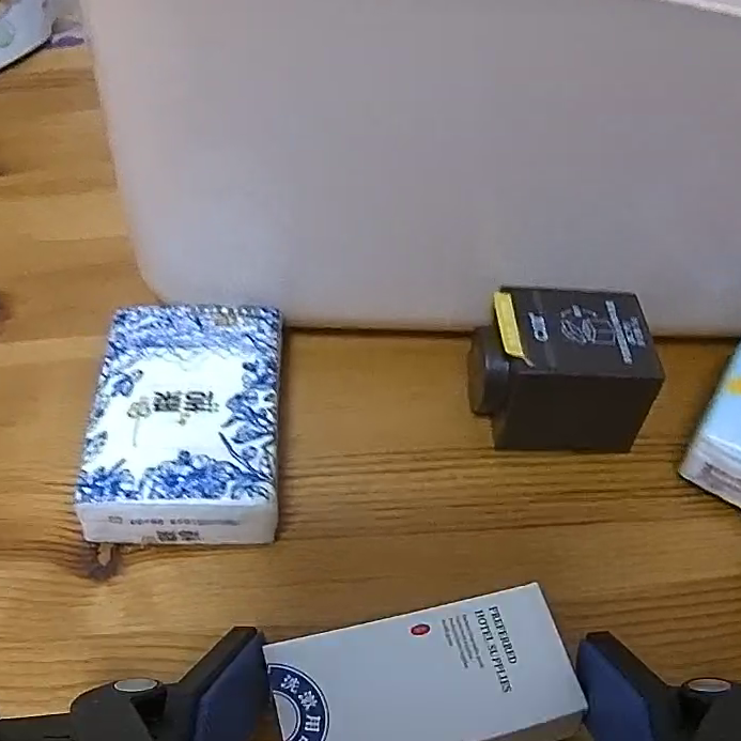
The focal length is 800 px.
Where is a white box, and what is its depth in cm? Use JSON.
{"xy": [394, 704], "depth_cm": 14.1}
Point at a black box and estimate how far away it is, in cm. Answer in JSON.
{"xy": [566, 371], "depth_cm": 19.2}
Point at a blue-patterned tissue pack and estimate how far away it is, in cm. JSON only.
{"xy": [180, 448], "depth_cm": 17.6}
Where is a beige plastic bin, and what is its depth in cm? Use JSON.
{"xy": [400, 77], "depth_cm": 15.3}
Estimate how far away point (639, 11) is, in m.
0.139
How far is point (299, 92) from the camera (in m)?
0.155
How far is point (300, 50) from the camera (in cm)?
14.6
